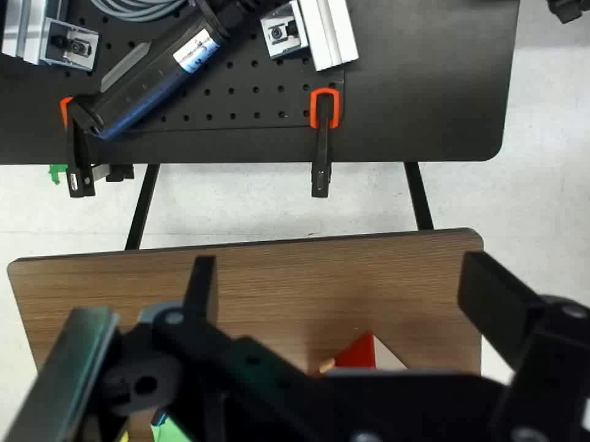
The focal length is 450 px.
**Estimate the camera's range to the spot at [489, 332].**
147 millimeters

**Give me the range from the camera to the spot at [383, 60].**
502 millimeters

**Tell me the distance from the camera to the spot at [222, 226].**
1348 millimeters

**I wonder if the spot at [565, 203] is further away from the camera than the spot at [303, 309].**
yes

